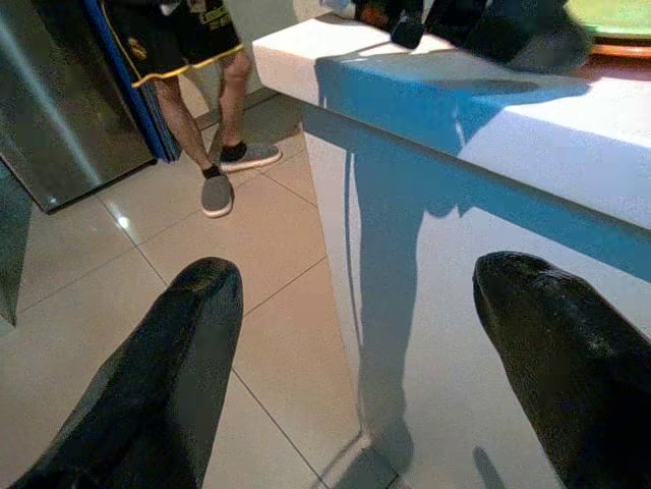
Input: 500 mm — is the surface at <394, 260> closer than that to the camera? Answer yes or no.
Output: yes
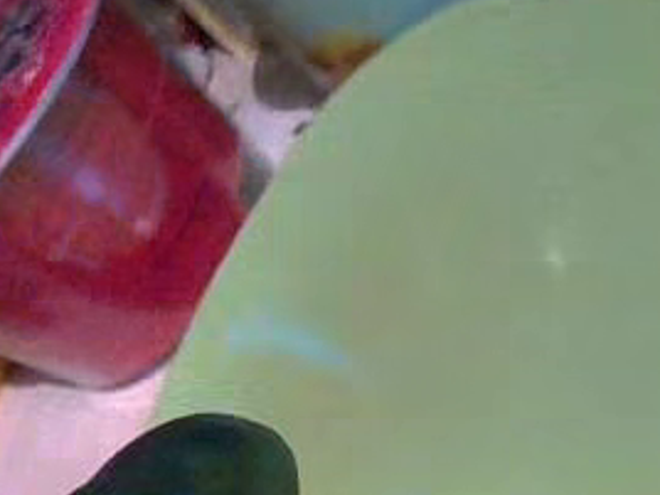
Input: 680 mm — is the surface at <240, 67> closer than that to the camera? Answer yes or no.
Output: yes
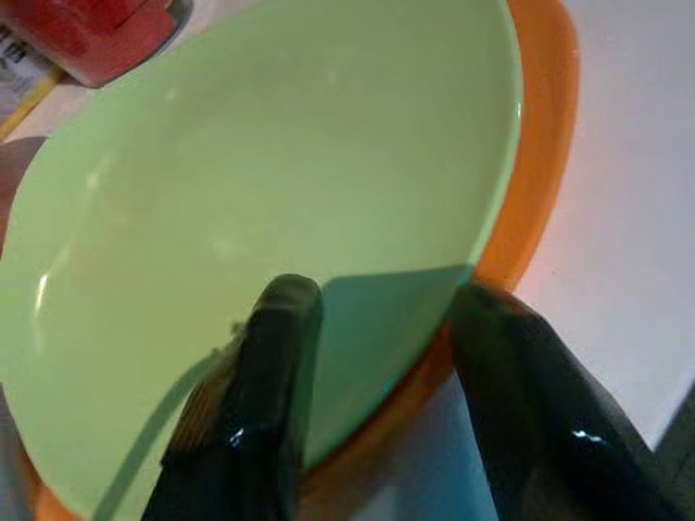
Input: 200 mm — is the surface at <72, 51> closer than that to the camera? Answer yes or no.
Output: no
